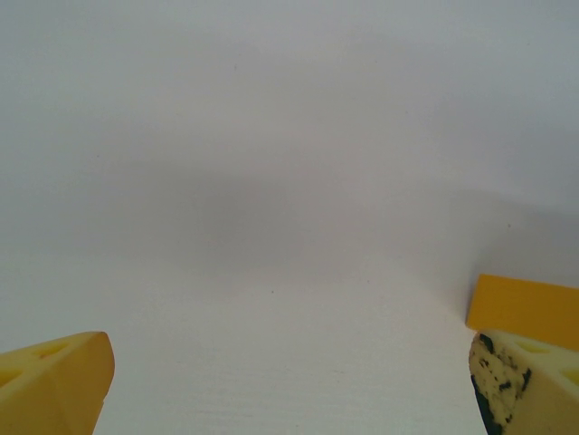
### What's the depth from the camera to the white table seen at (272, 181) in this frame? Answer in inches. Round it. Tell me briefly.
Roughly 11 in.

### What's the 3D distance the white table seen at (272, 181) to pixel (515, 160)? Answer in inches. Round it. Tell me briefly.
I'd say 9 in.

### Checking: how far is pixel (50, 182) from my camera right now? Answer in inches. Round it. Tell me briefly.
About 9 in from the camera.

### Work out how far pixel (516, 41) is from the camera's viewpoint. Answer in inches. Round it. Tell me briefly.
It's 15 in away.

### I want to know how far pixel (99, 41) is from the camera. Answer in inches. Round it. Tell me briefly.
11 in, roughly.

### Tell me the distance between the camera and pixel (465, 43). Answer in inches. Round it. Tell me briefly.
Roughly 14 in.

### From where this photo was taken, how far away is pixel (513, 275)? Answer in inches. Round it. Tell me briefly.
Around 11 in.

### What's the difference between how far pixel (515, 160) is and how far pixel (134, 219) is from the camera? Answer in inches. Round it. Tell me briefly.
Around 3 in deeper.

